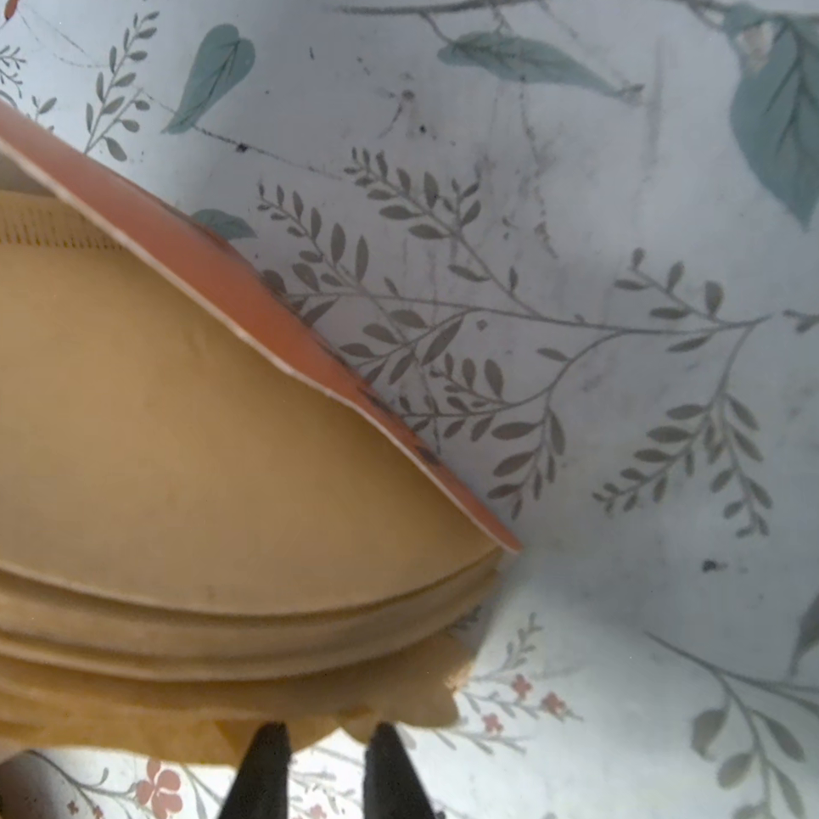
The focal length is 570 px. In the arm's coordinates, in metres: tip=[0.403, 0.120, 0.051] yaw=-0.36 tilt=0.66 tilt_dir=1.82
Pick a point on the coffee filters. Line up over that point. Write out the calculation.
Coffee filters: pixel (33, 426)
Spot straight below the gripper: (342, 731)
Offset right in the image ≈ -0.029 m
Offset up in the image ≈ 0.050 m
Image right, in the arm's axes = (cos(yaw), sin(yaw)) = (cos(-0.36), sin(-0.36)) = (0.936, -0.352)
Image up, in the arm's axes = (-sin(yaw), cos(yaw)) = (0.352, 0.936)
Move = offset right · image right + offset up · image up = -0.029 · (0.936, -0.352) + 0.050 · (0.352, 0.936) = (-0.010, 0.057) m
Goal = tip + move = (0.403, 0.120) + (-0.010, 0.057) = (0.393, 0.177) m
Distance to move = √((-0.010)² + 0.057²) = 0.058 m
Lined up to begin with (within 0.02 m)? 0.058 ≥ 0.02, so no
